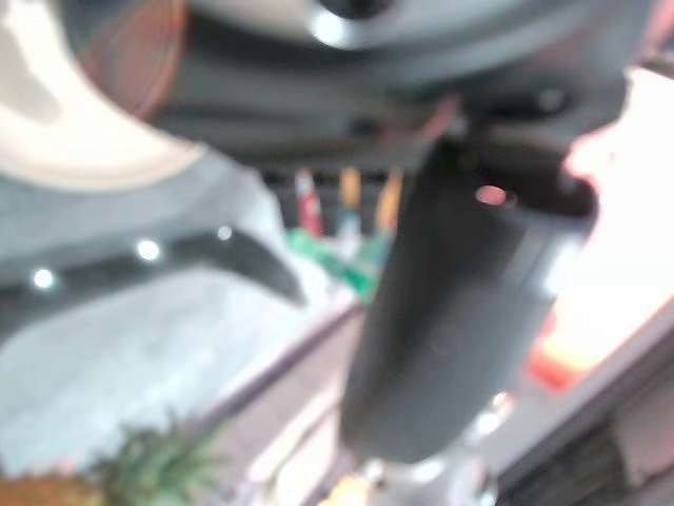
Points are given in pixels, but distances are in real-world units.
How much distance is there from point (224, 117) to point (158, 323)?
0.362 meters

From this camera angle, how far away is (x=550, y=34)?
34mm

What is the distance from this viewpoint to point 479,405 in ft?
0.216

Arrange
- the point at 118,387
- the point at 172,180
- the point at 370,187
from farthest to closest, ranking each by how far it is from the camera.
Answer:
the point at 118,387 → the point at 172,180 → the point at 370,187

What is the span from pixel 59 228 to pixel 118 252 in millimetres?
51

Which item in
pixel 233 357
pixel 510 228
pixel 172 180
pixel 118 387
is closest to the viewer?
pixel 510 228

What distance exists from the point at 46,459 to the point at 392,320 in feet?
1.469

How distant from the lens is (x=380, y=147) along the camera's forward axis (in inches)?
2.44

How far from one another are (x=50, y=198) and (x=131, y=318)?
0.155 m

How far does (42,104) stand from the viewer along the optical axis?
0.156 meters

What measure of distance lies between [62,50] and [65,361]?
0.249 metres

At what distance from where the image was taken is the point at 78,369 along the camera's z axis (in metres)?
0.291

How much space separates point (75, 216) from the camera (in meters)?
0.212

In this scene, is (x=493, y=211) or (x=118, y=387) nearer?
(x=493, y=211)

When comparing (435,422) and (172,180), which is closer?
(435,422)

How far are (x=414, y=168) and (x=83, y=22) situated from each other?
5.6cm

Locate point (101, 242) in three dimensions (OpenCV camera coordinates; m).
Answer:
(-0.187, -0.017, 0.240)

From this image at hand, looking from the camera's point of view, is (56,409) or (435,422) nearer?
(435,422)

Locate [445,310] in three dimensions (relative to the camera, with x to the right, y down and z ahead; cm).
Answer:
(1.7, 0.8, 5.6)

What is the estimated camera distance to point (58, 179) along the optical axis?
0.174m

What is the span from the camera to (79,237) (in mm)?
224

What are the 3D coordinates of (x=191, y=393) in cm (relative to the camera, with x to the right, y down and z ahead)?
(-25.0, 20.1, 49.9)

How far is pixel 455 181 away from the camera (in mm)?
53
